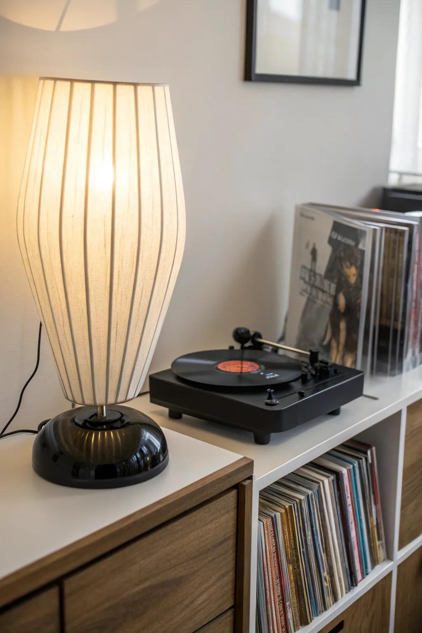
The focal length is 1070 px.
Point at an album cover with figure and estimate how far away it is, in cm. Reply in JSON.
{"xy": [328, 285], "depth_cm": 246.9}
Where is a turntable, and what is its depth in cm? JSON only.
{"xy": [256, 386], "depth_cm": 207.8}
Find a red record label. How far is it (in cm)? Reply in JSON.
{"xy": [238, 366], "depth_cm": 219.1}
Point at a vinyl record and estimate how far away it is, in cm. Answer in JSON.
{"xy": [236, 368], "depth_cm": 218.1}
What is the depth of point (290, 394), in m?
2.078
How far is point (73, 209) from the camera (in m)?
1.714
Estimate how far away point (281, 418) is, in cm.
200.1
